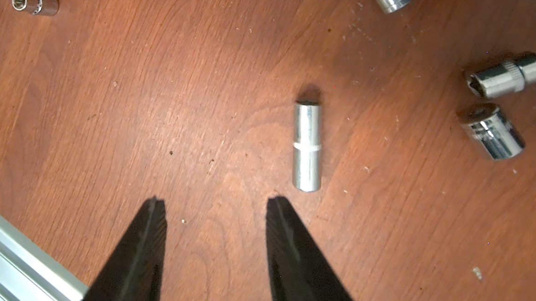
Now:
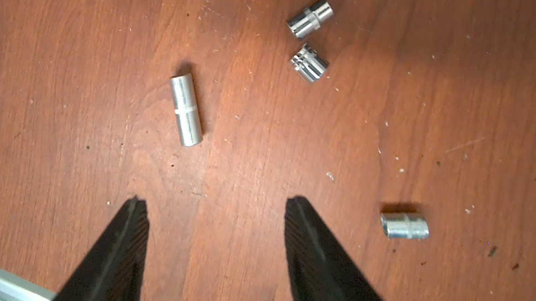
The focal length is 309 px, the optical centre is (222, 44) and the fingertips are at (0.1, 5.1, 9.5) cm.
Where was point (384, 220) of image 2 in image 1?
out of view
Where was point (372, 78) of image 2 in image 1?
out of view
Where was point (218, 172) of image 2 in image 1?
[326, 226]
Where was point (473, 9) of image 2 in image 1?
out of view
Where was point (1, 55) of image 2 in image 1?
[90, 23]
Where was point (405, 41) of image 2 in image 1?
out of view
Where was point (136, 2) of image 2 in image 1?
out of view
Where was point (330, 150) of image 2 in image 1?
[485, 242]
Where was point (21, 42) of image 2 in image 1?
[115, 14]
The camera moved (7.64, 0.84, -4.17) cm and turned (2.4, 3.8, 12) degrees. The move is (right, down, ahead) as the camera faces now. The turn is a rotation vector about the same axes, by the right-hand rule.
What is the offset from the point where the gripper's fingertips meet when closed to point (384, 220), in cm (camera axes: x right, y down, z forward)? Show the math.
Match in image 1: out of view, so can't triangulate
Estimated depth ≈ 20.5 cm
Right of the camera ≈ 10.8 cm
Down from the camera ≈ 11.0 cm
Offset = (right, down, depth) − fingertips = (10.8, 11.0, 20.5) − (0.1, 5.1, 9.5) = (10.7, 5.9, 11.0) cm
Would closing now pinch that exact spot? no
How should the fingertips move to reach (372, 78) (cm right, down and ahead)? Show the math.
Match in image 1: out of view, so can't triangulate
Estimated depth ≈ 21.2 cm
Right of the camera ≈ 10.4 cm
Down from the camera ≈ 2.2 cm
Offset = (right, down, depth) − fingertips = (10.4, 2.2, 21.2) − (0.1, 5.1, 9.5) = (10.3, -2.9, 11.7) cm
Would closing now pinch that exact spot? no
